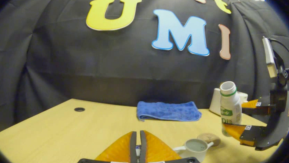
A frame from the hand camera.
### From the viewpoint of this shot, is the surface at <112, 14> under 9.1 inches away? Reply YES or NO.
NO

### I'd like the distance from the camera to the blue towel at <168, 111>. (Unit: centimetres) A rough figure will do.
Somewhere near 54 centimetres.

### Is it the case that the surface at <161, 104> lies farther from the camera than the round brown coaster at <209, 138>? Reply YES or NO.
YES

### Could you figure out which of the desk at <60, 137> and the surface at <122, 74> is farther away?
The surface at <122, 74>, by depth.

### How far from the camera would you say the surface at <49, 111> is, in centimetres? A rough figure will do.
Somewhere near 36 centimetres.

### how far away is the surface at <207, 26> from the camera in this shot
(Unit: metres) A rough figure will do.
It's 0.61 metres away.

